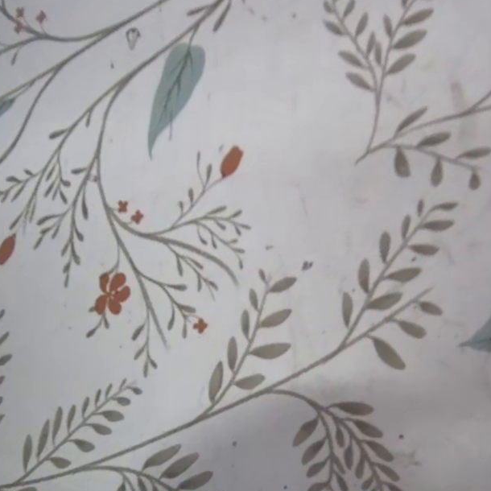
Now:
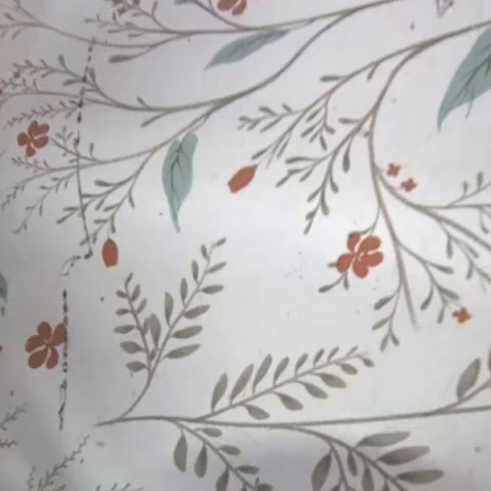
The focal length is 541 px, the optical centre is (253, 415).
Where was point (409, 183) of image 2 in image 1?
[137, 215]
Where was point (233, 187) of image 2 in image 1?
[0, 260]
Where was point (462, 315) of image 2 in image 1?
[200, 326]
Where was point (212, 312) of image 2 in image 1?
[7, 381]
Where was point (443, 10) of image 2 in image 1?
[133, 42]
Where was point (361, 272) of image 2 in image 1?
[115, 309]
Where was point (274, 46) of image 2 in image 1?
[7, 116]
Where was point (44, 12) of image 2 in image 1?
out of view
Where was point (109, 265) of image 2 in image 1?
out of view
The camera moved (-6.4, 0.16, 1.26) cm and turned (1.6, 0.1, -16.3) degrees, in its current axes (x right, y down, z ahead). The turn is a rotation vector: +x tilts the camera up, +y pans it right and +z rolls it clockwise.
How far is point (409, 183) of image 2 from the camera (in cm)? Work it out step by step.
In image 1: (137, 215)
Lens distortion: small, but non-square pixels can throw off triangulation
Depth ≈ 15.6 cm
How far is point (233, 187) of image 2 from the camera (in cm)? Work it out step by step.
In image 1: (0, 260)
Lens distortion: small, but non-square pixels can throw off triangulation
Depth ≈ 17.5 cm
